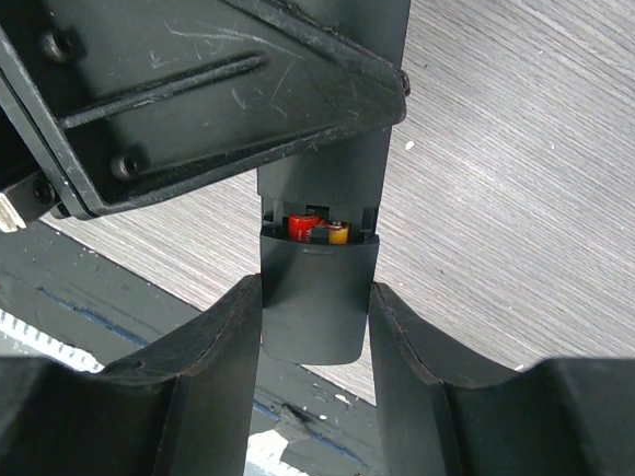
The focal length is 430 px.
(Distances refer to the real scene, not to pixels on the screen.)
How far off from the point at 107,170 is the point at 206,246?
206 millimetres

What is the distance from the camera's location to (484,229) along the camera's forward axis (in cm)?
27.2

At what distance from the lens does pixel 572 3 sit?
21.4cm

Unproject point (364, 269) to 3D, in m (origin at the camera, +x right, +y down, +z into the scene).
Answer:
(0.015, 0.010, 0.141)

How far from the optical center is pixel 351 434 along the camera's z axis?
0.36 meters

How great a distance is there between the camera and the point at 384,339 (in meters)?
0.10

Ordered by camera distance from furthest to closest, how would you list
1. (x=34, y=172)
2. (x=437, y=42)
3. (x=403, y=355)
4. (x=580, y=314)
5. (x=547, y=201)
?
(x=580, y=314) → (x=547, y=201) → (x=437, y=42) → (x=34, y=172) → (x=403, y=355)

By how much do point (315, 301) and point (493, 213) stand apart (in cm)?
17.0

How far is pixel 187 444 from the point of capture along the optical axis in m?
0.06

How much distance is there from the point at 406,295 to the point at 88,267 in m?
0.24

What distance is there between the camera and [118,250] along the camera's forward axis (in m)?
0.32

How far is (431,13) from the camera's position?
226 millimetres

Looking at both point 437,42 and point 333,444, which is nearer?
point 437,42

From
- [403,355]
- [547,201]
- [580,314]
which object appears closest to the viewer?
[403,355]

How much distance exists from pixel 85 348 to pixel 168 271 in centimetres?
11.8

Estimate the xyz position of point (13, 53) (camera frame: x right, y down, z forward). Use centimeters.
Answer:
(-6.2, -3.8, 8.8)

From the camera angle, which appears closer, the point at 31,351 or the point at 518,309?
the point at 518,309

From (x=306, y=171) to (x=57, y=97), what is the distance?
6.3cm

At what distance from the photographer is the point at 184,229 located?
1.005 feet

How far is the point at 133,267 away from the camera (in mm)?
328

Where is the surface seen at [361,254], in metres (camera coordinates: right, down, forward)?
(0.014, 0.005, 0.137)

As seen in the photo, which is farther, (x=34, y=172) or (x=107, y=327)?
(x=107, y=327)
